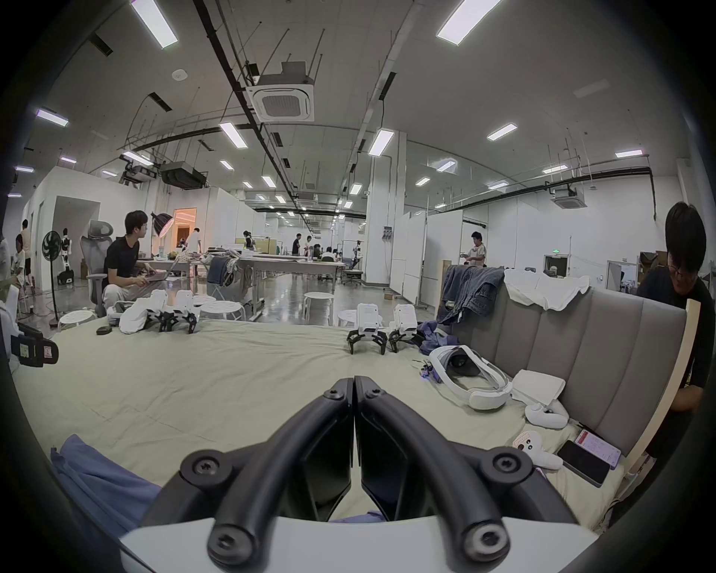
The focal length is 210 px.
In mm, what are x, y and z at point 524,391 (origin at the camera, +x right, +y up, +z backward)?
(493, -310, -449)

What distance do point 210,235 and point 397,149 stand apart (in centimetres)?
659.1

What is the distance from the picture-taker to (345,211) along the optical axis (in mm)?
7157

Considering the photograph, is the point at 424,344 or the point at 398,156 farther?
the point at 398,156

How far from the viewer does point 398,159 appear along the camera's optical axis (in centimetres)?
577.8

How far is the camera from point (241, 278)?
2.384 metres

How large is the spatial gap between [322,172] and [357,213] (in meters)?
2.208

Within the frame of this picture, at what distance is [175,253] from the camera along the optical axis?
6.778 ft

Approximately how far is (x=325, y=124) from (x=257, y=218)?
4.053 meters

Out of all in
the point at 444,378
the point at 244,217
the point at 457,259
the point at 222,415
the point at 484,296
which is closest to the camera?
the point at 222,415

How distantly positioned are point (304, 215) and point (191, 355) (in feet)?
23.873

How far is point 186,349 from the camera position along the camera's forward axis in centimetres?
59.5

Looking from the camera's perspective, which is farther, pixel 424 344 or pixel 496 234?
pixel 496 234

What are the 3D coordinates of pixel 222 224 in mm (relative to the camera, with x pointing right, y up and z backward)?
(-4566, 2119, -5999)

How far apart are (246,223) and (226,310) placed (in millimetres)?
6857

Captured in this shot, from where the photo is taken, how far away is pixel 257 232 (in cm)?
701.8

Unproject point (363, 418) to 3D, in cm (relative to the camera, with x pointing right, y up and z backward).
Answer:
(0.2, -5.5, -7.8)

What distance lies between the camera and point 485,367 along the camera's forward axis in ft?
1.634

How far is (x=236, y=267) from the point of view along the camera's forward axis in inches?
83.22

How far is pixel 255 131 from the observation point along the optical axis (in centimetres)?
351.9

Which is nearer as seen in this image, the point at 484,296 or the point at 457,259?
the point at 484,296

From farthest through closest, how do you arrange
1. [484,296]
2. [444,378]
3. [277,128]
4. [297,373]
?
[277,128]
[484,296]
[297,373]
[444,378]

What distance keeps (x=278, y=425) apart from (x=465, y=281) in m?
0.870
